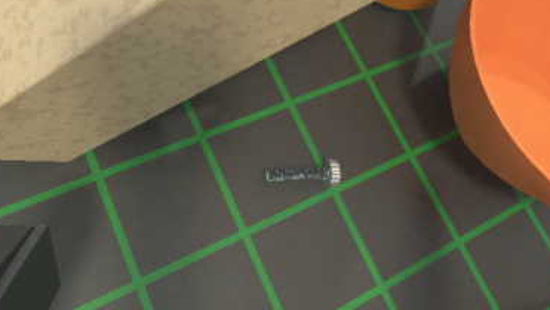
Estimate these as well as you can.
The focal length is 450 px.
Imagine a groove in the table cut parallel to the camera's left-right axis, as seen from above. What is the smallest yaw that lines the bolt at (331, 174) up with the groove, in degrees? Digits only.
6
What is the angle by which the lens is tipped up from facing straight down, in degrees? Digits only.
22
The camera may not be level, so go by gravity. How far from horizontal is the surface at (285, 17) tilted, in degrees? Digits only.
90
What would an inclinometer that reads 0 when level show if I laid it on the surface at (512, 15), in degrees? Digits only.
57
